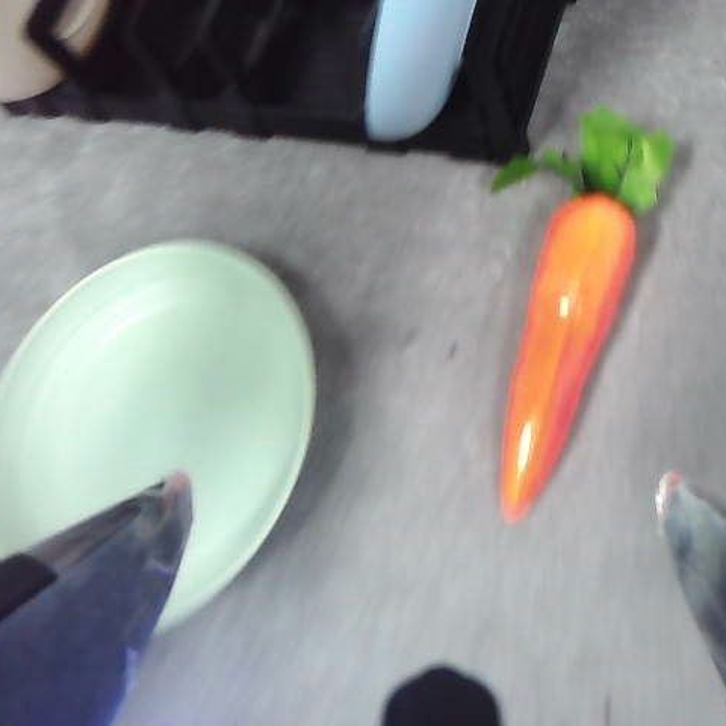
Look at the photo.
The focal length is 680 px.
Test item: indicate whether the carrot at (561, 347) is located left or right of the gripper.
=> Right!
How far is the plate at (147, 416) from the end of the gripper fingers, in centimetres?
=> Looks like 29.1 cm.
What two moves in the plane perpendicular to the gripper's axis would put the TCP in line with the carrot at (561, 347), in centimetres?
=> Move the gripper 5.6 cm to the right and 2.7 cm down.
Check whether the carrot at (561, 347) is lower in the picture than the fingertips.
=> No.
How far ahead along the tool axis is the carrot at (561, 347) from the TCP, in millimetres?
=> About 158 mm.
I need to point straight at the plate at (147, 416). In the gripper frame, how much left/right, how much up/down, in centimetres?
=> To center the plate at (147, 416) on the tool axis, the gripper moves 15.6 cm to the left and 9.3 cm down.
